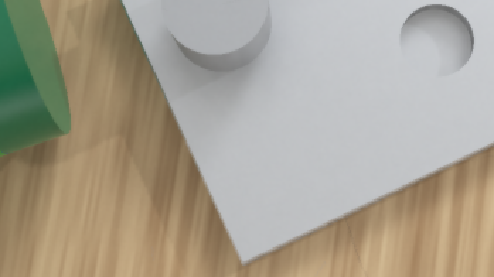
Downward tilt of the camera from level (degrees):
82
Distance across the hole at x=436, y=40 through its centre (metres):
0.02
